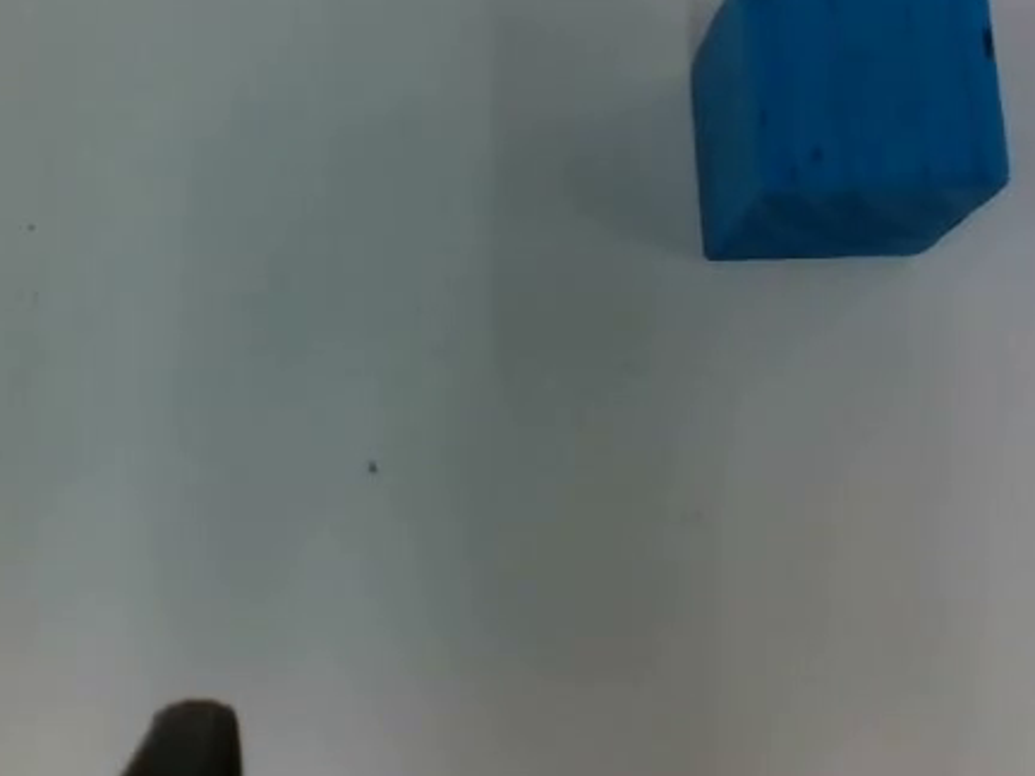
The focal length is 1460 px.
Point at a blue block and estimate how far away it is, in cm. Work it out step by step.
Position in the image: (846, 75)
Edges: (696, 114), (1000, 102)
Apparent span = sqrt((1000 - 696)^2 + (114 - 102)^2) = 304 px
Actual span ≈ 6.4 cm
Distance = focal length * actual span / apparent span = 1460 * 6.4 / 304 = 30.7 cm
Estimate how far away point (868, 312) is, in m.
0.334
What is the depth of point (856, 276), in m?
0.336
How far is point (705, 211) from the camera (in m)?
0.336
